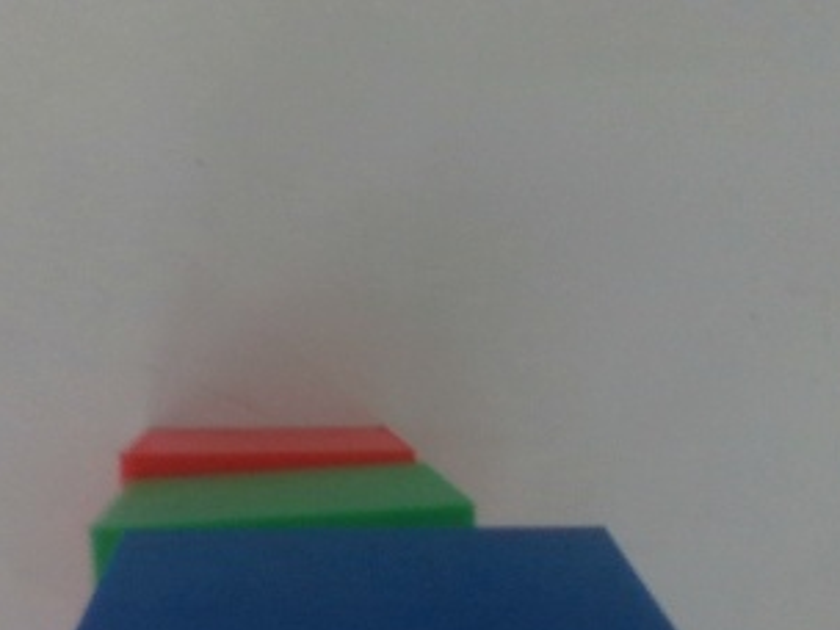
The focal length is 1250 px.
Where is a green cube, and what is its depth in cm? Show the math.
Position in the image: (335, 495)
Endpoints: (92, 530), (449, 485)
Span in the image = sqrt((449 - 92)^2 + (530 - 485)^2) = 360 px
True span ≈ 6.9 cm
Distance from the camera = focal length * true span / span in the image = 1250 * 6.9 / 360 = 24.0 cm
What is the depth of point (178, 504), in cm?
22.5
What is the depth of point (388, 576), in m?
0.153
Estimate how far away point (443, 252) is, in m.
0.254
